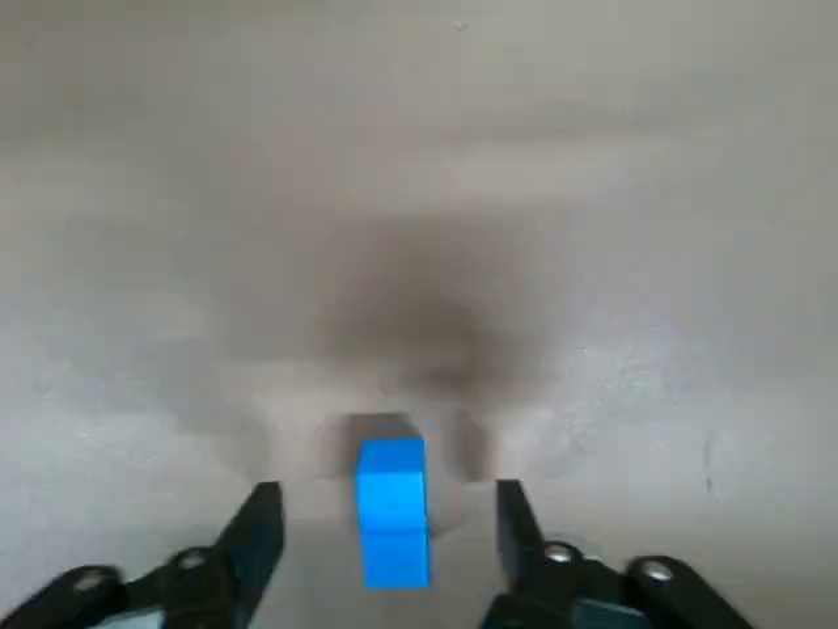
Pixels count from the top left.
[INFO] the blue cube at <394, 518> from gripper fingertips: 1.8 centimetres
